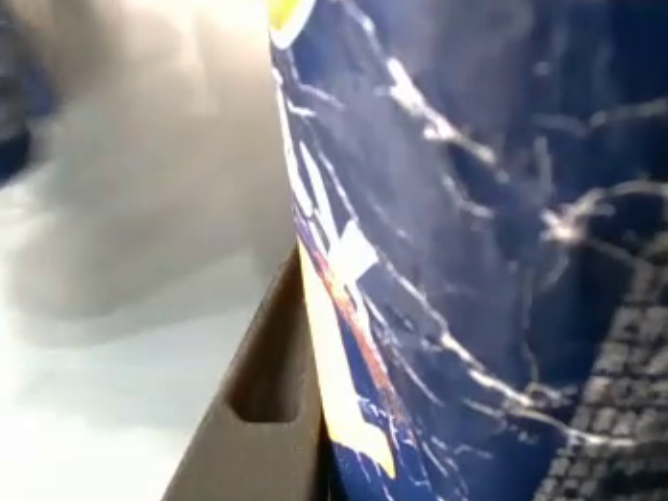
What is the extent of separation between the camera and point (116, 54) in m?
0.395

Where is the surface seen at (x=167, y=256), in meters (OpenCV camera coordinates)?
(-0.074, 0.003, 0.288)

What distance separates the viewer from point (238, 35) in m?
0.405

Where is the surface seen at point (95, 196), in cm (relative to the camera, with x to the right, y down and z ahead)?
(-11.6, -2.6, 31.4)

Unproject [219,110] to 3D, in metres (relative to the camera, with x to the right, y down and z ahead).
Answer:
(-0.064, -0.079, 0.356)

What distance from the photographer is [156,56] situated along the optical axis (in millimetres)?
392

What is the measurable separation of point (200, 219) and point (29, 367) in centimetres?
9.5

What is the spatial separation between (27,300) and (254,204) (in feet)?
0.348

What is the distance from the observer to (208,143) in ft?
1.108

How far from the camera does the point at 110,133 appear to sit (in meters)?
0.345

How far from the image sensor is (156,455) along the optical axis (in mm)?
228

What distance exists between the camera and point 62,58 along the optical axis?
1.298ft

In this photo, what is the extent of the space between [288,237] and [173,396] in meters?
0.089

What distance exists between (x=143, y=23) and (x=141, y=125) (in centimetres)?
10.7

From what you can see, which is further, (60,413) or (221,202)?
(221,202)

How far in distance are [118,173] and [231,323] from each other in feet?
0.374

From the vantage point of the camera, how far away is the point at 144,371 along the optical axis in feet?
0.823

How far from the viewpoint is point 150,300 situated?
272mm
